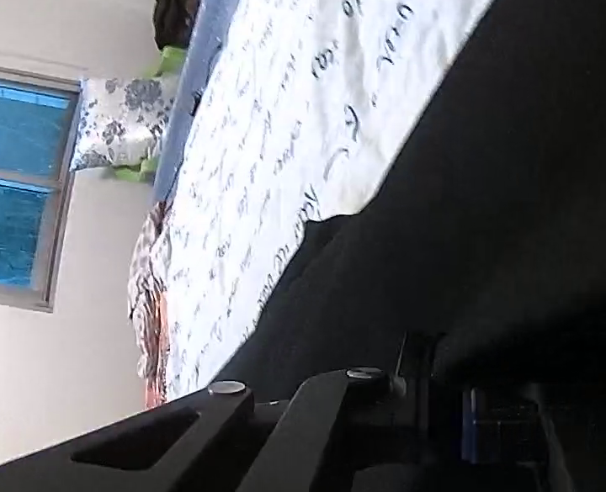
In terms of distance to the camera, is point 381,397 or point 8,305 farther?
point 8,305

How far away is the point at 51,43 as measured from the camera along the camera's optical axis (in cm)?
300.2

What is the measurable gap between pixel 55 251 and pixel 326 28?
8.488ft

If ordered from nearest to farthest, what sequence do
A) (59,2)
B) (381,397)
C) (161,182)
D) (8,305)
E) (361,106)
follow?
(381,397) < (361,106) < (161,182) < (8,305) < (59,2)

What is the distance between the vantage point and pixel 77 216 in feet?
8.912

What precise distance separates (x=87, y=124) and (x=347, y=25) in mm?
2473

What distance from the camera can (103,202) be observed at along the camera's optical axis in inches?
109.15

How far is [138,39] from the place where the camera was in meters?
3.132

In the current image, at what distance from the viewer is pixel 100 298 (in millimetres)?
2613

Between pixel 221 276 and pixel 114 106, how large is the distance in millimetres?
2211

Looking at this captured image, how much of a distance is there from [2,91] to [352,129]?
3.138m

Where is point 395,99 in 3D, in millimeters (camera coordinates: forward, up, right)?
(243, 58, 36)

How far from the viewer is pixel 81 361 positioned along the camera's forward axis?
2.491m

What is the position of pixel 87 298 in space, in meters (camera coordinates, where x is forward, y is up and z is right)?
(2.605, -0.230, -0.942)

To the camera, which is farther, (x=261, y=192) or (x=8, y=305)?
(x=8, y=305)

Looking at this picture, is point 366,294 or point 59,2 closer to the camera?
point 366,294

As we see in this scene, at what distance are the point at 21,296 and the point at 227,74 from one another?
7.111 ft

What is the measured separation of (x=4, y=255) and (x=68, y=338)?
1.598 feet

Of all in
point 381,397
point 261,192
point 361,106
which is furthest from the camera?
point 261,192

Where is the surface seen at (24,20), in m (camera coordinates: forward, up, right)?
(2.990, 1.139, -1.550)

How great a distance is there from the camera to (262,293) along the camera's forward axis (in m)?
0.419

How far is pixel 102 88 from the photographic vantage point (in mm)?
2609

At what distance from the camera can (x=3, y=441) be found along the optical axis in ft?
7.424
